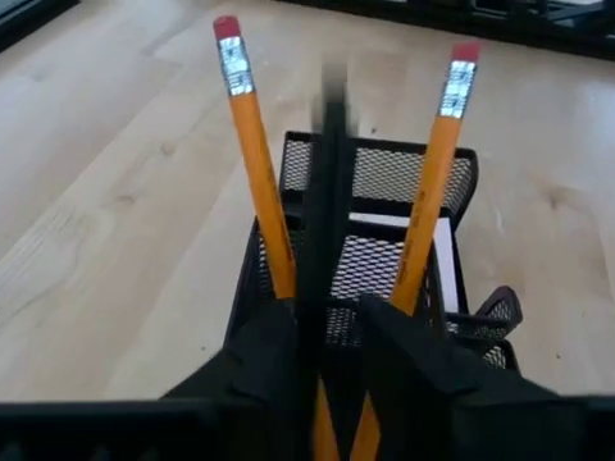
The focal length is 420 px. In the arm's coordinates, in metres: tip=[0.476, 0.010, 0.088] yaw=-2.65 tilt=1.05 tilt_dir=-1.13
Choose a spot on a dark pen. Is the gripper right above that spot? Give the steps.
Dark pen: pixel (326, 218)
Going straight down, the gripper lands at: (322, 307)
Error right in the picture ≈ 0.000 m
Error up in the picture ≈ 0.019 m
Picture right, in the arm's axes = (cos(yaw), sin(yaw)) = (cos(-2.65), sin(-2.65)) = (-0.882, -0.472)
Picture up, in the arm's axes = (-sin(yaw), cos(yaw)) = (0.472, -0.882)
Move = error right * picture right + error up * picture up = 0.000 * (-0.882, -0.472) + 0.019 * (0.472, -0.882) = (0.009, -0.017) m
Target = tip + move = (0.476, 0.010) + (0.009, -0.017) = (0.485, -0.007) m
Length of the move = sqrt(0.009^2 + (-0.017)^2) = 0.019 m
Lined up (within 0.02 m)? 0.019 < 0.02, so yes
